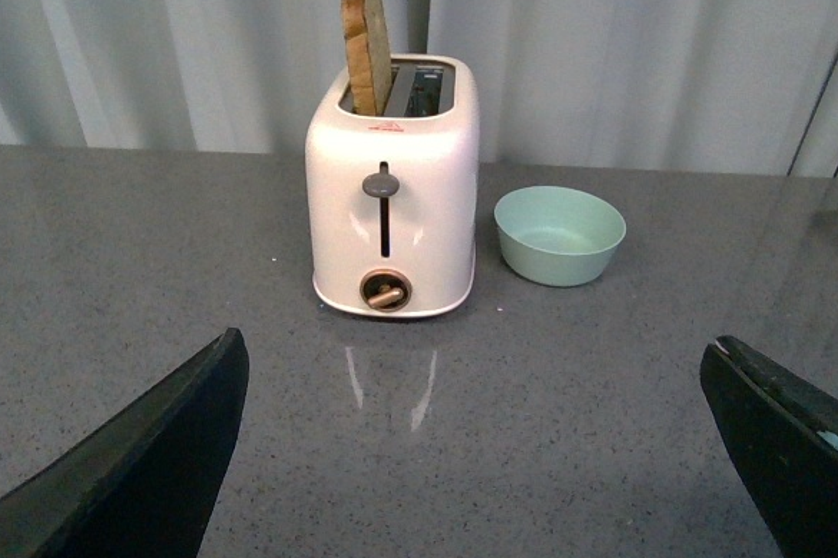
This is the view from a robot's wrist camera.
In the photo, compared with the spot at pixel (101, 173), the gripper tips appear lower.
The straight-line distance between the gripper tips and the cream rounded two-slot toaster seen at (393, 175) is 11 in.
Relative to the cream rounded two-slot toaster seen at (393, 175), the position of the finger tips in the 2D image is lower.
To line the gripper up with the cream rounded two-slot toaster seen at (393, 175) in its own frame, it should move 1 in left and 3 in down.
